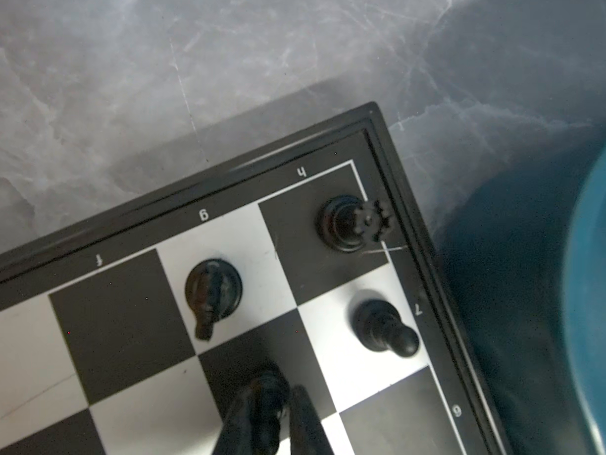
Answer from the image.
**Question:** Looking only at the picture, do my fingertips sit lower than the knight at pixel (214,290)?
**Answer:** Yes.

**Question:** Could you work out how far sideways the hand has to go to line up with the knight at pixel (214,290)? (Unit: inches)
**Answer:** Something like 0.5 in left.

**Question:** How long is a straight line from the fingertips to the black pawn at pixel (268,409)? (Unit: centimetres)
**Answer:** That's about 0.3 cm.

